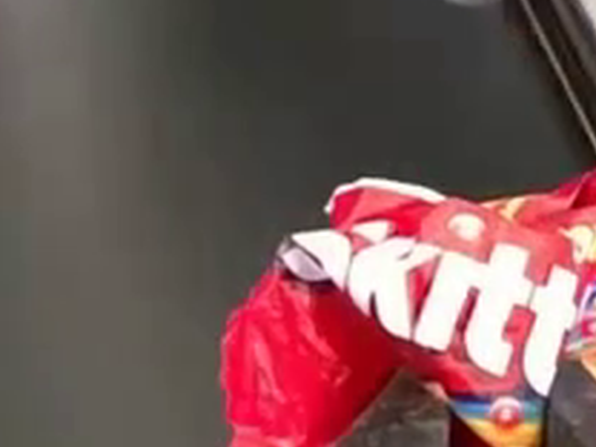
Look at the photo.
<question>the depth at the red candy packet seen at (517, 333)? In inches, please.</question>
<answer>around 3.6 inches</answer>
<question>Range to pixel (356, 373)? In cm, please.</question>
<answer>around 10.3 centimeters</answer>
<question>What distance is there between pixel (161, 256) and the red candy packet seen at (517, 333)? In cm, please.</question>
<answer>around 32.1 centimeters</answer>
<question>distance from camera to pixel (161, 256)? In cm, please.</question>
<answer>around 40.3 centimeters</answer>
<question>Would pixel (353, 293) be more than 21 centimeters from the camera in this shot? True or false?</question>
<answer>false</answer>
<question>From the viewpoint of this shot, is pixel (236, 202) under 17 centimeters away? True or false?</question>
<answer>false</answer>
